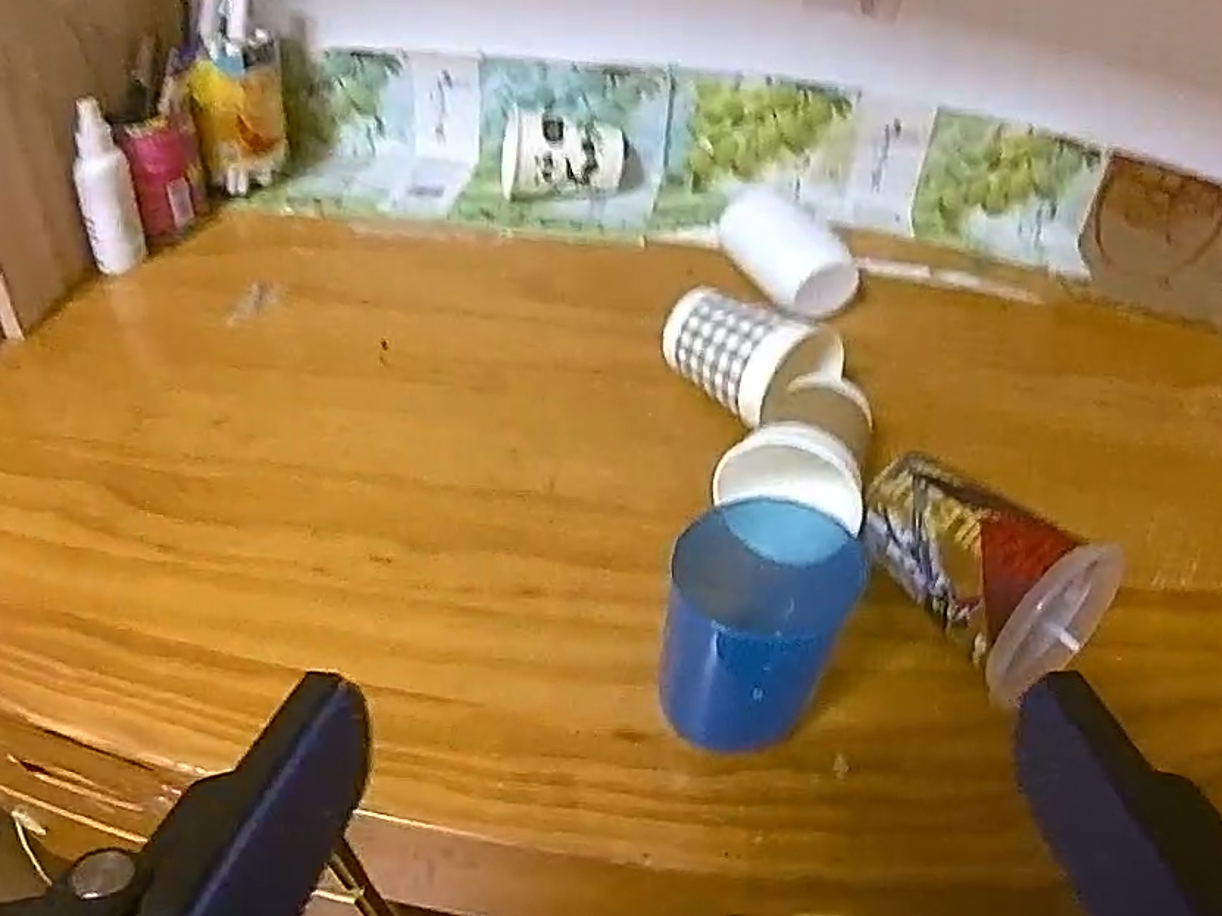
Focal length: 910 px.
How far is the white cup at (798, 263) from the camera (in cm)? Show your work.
Physical size ~ 10.7 cm
Edge pixels: (732, 197), (843, 308)
Apparent size = sqrt((843 - 732)**2 + (308 - 197)**2) = 157 px
Depth = focal length * physical size / apparent size = 910 * 10.7 / 157 = 62.0 cm
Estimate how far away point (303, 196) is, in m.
0.664
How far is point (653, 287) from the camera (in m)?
0.608
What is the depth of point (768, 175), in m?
0.714
